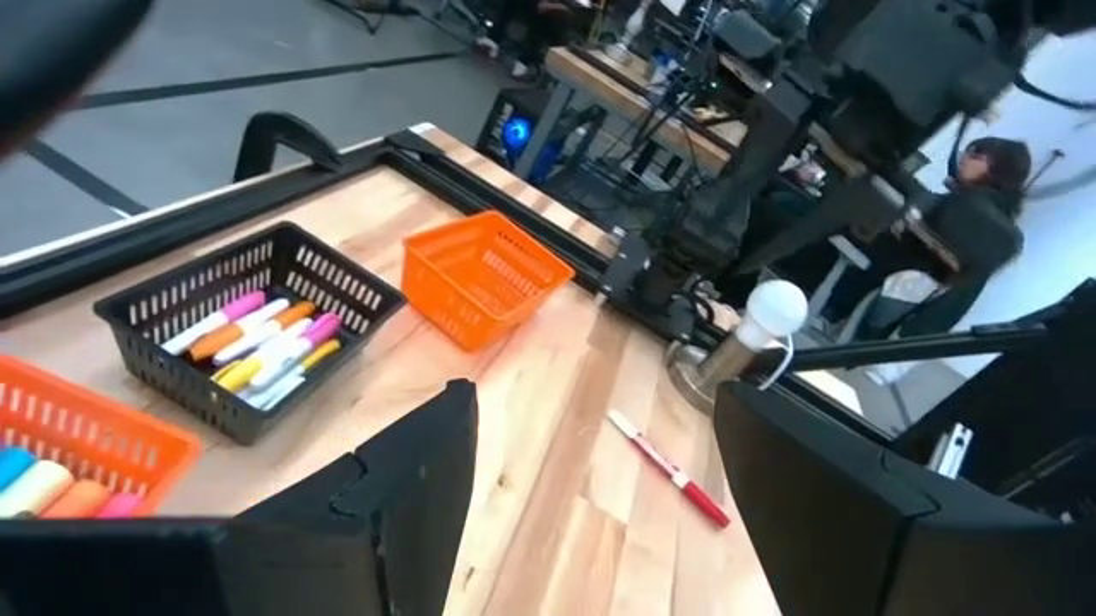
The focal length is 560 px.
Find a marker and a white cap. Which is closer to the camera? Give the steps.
Marker: pixel (249, 302), depth ≈ 39.2 cm
White cap: pixel (774, 319), depth ≈ 55.0 cm
Comparison: 39.2 < 55.0
Answer: marker
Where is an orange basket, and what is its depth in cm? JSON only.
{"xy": [485, 274], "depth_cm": 58.5}
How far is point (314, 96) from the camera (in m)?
2.595
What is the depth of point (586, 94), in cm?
181.1
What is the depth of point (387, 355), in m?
0.439
